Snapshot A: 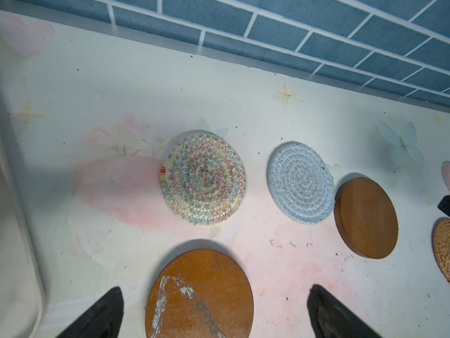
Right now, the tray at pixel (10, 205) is 19.7 centimetres from the gripper tips.
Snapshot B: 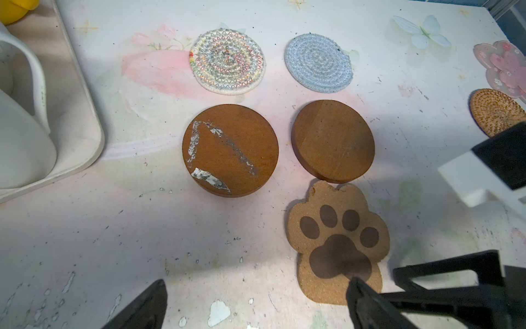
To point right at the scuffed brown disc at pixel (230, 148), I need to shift 2.7 centimetres left and 2.1 centimetres up.
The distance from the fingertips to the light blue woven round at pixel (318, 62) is 30.0 centimetres.
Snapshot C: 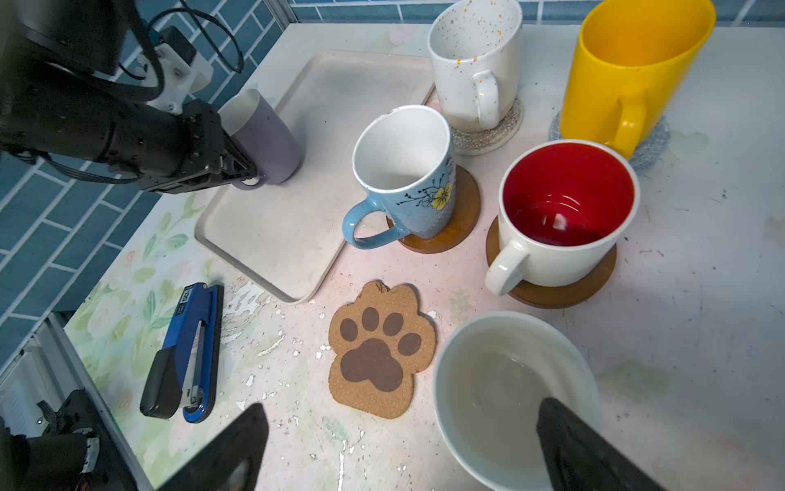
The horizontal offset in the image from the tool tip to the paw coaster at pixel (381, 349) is 1.6 centimetres left.
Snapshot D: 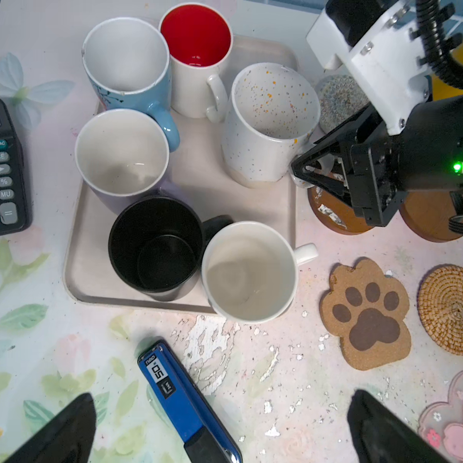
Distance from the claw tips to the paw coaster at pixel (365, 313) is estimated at 29.5 centimetres.
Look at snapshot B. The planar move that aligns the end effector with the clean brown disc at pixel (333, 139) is 10.0 centimetres right and 2.4 centimetres up.
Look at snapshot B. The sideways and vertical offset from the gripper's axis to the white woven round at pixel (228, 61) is 3.6 centimetres left and 10.9 centimetres up.
